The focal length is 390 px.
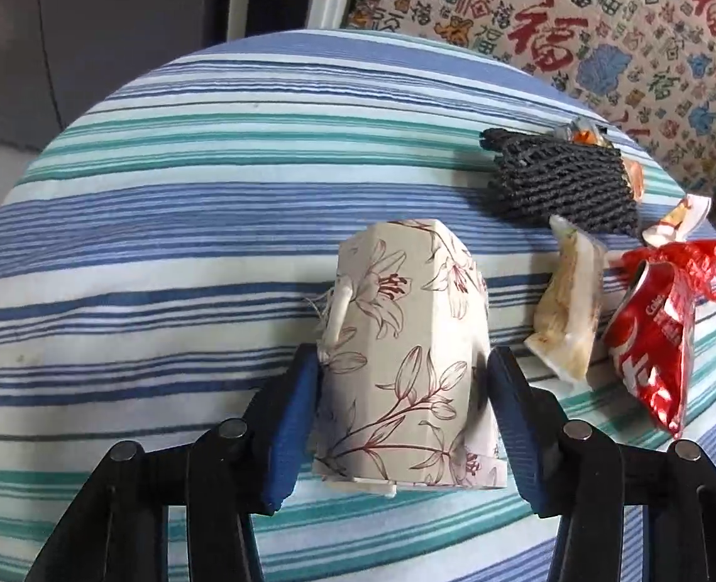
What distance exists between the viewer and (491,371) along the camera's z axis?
4.27 inches

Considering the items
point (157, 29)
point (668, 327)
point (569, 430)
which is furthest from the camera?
point (157, 29)

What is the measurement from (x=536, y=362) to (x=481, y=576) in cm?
10.2

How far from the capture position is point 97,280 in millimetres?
145

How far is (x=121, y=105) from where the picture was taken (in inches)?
7.97

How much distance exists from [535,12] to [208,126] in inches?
19.77

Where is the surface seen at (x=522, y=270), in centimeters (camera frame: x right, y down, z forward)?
(8.9, -1.0, 19.9)

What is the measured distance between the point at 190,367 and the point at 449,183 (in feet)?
0.57

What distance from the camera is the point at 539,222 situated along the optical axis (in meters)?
0.21

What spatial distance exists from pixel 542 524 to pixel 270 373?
12.6cm

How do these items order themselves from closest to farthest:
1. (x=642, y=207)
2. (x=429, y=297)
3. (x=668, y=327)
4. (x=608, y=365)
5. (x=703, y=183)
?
(x=429, y=297) → (x=668, y=327) → (x=608, y=365) → (x=642, y=207) → (x=703, y=183)

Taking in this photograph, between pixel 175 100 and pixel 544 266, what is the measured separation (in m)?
0.25

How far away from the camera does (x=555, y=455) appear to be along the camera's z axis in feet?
0.23

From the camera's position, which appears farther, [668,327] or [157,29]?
[157,29]

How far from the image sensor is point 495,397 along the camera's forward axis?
0.10m

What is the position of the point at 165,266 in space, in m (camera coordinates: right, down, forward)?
(-0.085, -0.009, 0.156)

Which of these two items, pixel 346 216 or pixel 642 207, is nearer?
pixel 346 216

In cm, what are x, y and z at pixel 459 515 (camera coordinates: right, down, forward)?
(3.5, 8.6, 12.7)

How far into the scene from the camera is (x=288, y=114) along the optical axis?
22.7 cm

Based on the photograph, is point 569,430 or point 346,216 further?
point 346,216

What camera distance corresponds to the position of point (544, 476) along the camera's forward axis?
0.07 m

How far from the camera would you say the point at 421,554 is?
117 mm

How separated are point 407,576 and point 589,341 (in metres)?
0.13
